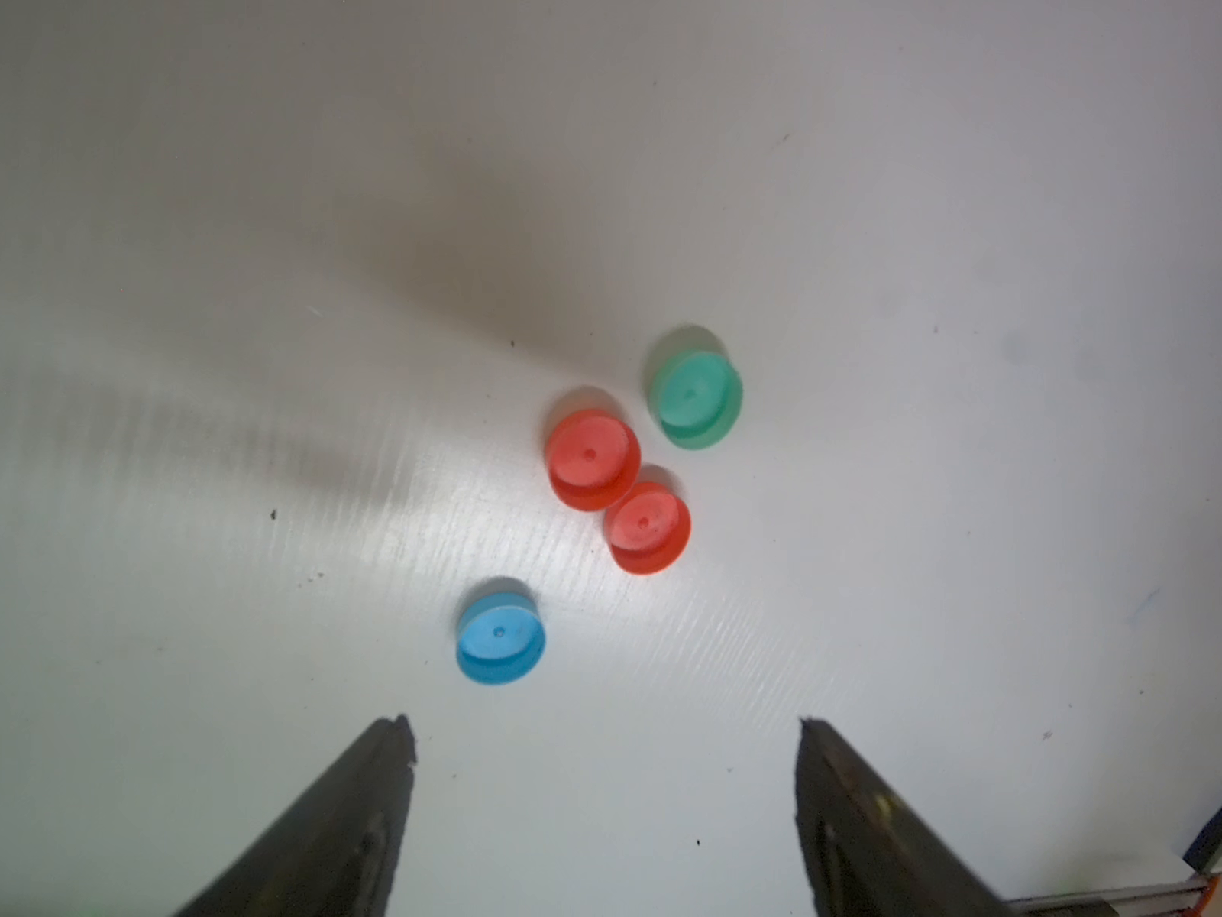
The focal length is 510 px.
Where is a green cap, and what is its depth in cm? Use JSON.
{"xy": [696, 397], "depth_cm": 14.8}
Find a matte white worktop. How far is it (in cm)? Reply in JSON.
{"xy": [188, 238], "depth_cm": 10.3}
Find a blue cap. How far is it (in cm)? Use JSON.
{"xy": [500, 639], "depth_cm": 15.6}
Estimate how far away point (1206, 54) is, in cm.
16.3
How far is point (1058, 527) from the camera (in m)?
0.23
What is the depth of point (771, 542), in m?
0.18
